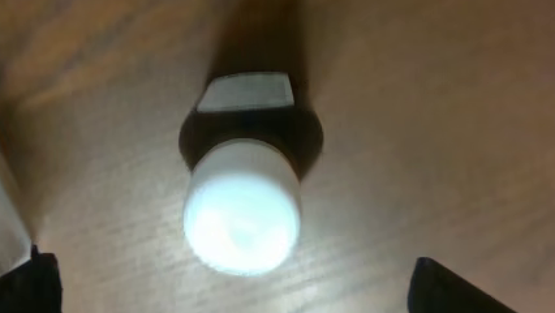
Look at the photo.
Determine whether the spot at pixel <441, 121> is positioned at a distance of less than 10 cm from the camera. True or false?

False

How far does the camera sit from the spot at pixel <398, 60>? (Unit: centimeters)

Roughly 19.8 cm.

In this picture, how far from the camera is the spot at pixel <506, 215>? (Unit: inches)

It's roughly 9.0 in from the lens.

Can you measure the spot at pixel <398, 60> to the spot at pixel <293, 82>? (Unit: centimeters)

Approximately 4.8 cm.

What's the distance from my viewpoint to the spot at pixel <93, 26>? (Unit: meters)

Roughly 0.190 m.

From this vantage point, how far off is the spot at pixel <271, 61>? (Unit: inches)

7.8 in from the camera.

